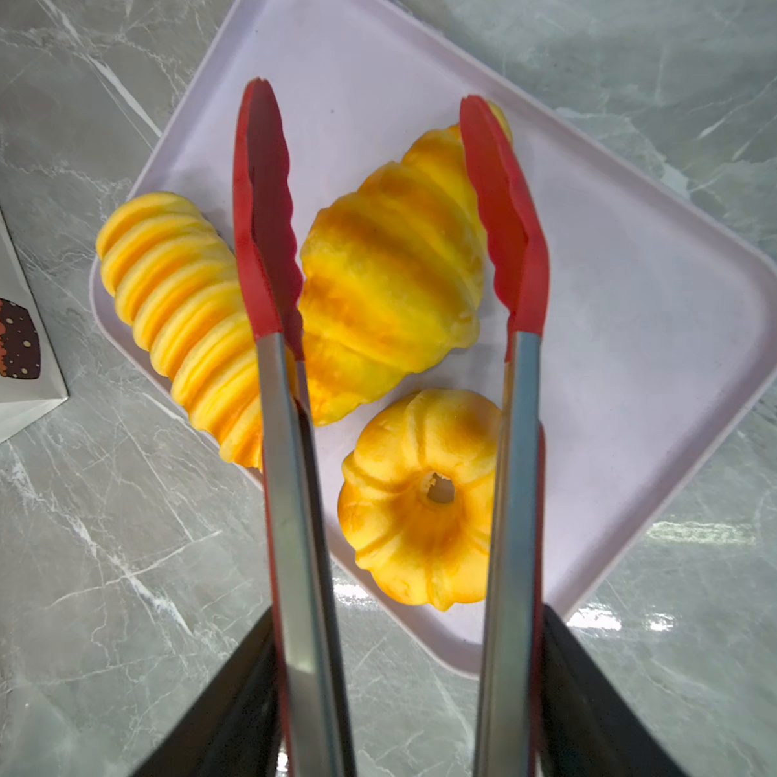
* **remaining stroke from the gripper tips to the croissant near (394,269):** 0.102 m
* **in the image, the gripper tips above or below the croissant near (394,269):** below
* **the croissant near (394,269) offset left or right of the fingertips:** 0.008 m to the left
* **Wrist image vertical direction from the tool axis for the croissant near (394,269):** up
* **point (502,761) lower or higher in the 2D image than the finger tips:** lower
